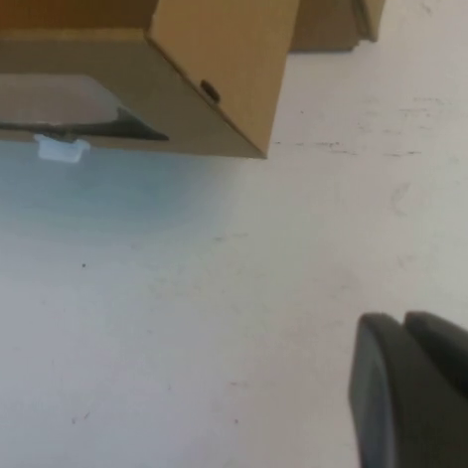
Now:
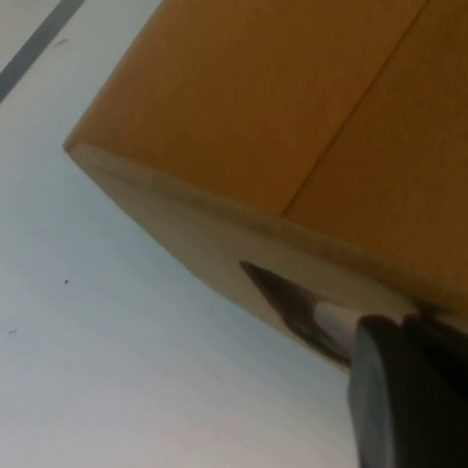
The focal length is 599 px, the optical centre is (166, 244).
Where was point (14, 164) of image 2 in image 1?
out of view
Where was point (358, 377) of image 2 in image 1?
on the gripper
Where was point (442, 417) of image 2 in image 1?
on the gripper
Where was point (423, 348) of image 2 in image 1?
on the gripper
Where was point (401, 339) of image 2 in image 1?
on the gripper
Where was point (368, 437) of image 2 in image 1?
on the gripper
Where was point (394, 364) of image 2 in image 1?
on the gripper
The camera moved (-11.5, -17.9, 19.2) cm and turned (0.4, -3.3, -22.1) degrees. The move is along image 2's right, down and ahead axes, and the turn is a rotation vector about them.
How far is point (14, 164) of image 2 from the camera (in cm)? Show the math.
In image 1: out of view, so can't triangulate
Depth by eye: about 45.5 cm
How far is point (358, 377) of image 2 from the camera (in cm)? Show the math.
In image 1: it moves with the camera, so can't triangulate
Depth by eye: about 11.3 cm
